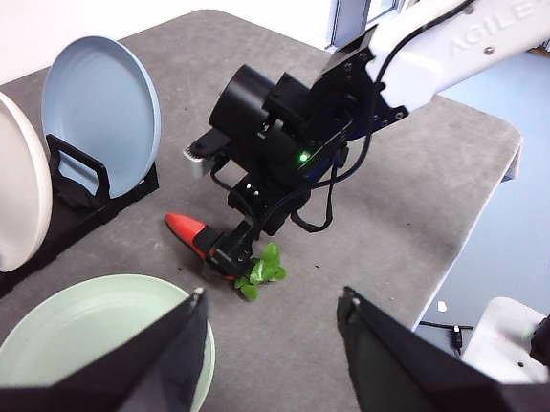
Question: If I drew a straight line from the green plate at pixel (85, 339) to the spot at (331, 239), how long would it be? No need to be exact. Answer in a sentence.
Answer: The vector from the green plate at pixel (85, 339) to the spot at (331, 239) has a length of 30 cm.

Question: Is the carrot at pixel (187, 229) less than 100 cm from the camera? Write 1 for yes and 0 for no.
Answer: 1

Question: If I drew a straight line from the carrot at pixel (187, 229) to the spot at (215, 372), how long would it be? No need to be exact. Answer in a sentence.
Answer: A straight line from the carrot at pixel (187, 229) to the spot at (215, 372) would be 17 cm long.

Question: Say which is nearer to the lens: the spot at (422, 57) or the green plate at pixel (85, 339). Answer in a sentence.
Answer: Of the spot at (422, 57) and the green plate at pixel (85, 339), the shallower in depth is the spot at (422, 57).

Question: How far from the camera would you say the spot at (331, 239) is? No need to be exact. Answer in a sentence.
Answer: The spot at (331, 239) appears at a camera distance of 55 cm.

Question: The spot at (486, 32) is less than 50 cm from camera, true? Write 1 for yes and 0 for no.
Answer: 1

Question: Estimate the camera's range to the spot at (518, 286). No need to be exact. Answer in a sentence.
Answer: Along the camera's viewing axis, the spot at (518, 286) is 139 cm out.

